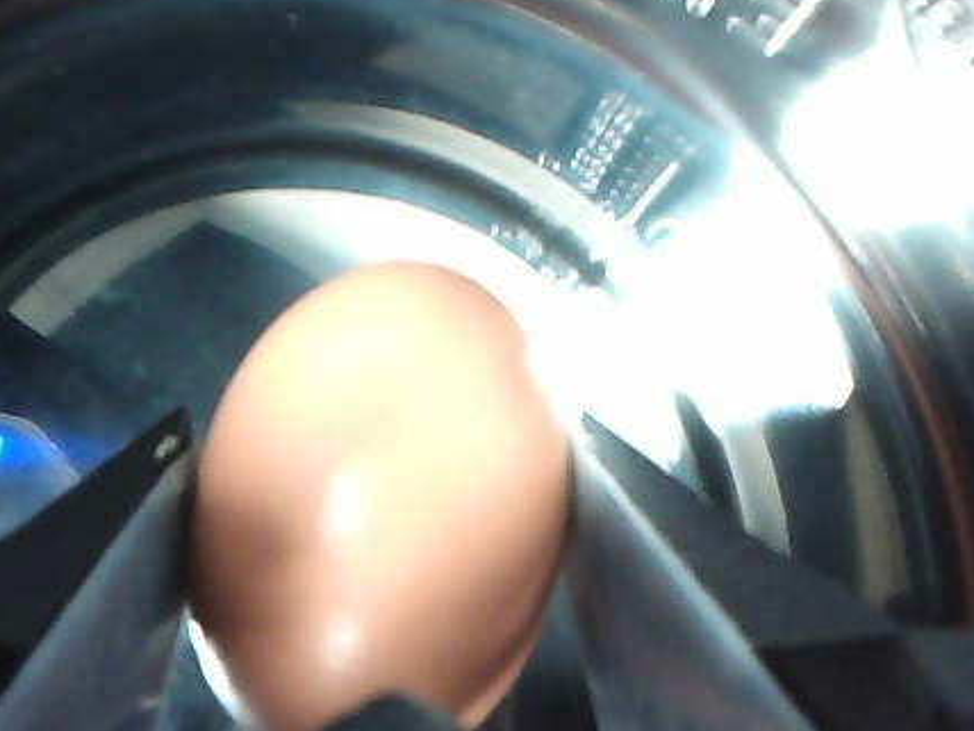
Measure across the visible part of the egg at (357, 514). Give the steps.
Physical size ≈ 4.1 cm
Endpoints: (194, 514), (567, 514)
Size in the image = 567 - 194 = 373 px
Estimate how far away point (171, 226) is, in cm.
19.2
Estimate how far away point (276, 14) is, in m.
0.170
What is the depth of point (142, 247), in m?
0.190
